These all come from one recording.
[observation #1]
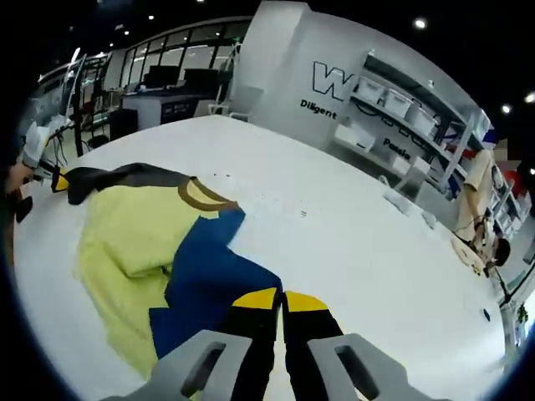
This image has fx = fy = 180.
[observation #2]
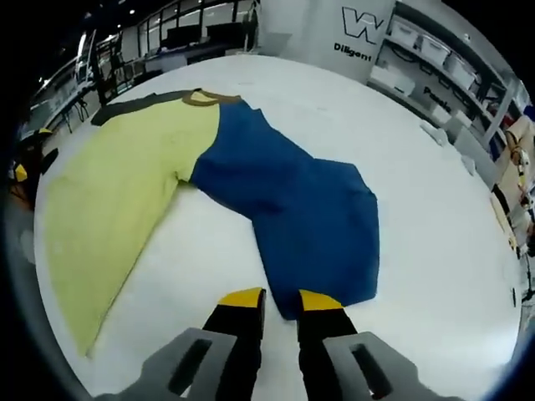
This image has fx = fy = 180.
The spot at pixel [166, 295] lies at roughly 10.6 centimetres from the camera.
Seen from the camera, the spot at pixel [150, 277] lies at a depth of 11.1 centimetres.
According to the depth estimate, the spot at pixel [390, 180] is 21.7 centimetres from the camera.
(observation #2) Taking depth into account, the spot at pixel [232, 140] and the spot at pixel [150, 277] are 18.0 centimetres apart.
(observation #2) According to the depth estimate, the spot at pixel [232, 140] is 20.5 centimetres from the camera.
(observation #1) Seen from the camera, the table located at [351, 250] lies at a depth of 33.6 centimetres.
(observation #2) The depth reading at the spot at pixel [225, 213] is 15.5 centimetres.
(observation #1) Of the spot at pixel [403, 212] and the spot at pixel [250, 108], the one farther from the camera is the spot at pixel [250, 108].
